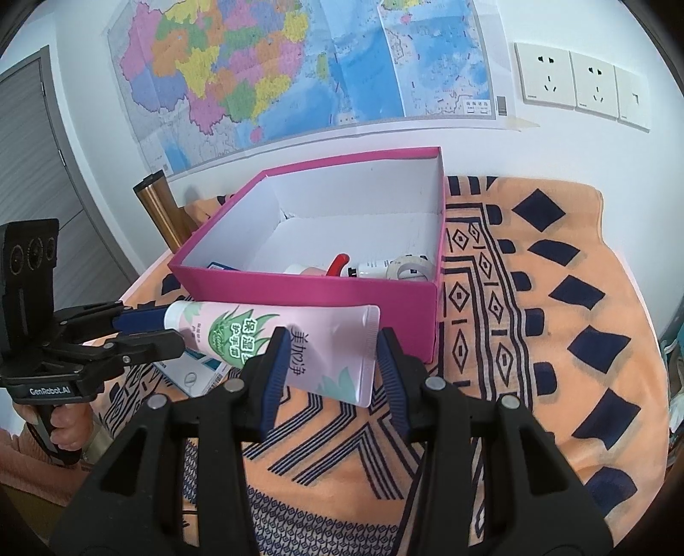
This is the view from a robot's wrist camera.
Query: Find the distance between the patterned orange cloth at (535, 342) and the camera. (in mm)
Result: 180
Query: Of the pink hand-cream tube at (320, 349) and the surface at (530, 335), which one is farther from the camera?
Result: surface at (530, 335)
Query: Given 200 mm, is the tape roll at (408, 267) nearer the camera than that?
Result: No.
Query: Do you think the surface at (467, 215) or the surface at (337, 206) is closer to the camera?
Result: surface at (467, 215)
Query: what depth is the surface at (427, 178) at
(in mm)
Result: 330
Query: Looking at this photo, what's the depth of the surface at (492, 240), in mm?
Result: 303
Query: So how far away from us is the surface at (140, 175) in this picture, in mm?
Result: 702
